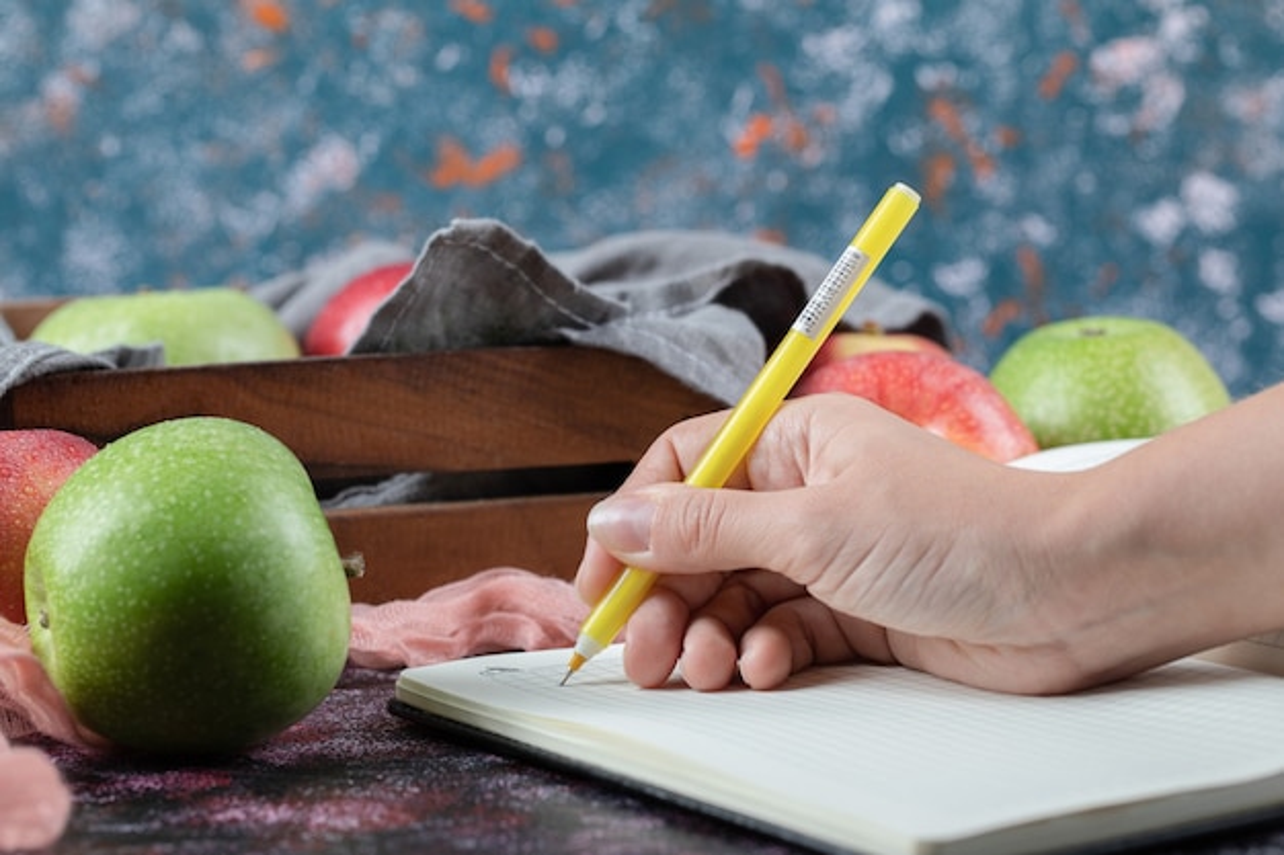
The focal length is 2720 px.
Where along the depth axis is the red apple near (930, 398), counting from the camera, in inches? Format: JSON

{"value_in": 32.8}

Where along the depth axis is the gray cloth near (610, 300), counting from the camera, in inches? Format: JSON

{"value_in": 32.9}

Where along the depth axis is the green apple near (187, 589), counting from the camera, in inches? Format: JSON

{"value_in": 23.5}

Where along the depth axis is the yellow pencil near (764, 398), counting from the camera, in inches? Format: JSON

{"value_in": 25.6}

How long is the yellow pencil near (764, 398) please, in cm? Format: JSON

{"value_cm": 14.3}

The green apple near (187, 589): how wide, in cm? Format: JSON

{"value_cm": 7.4}

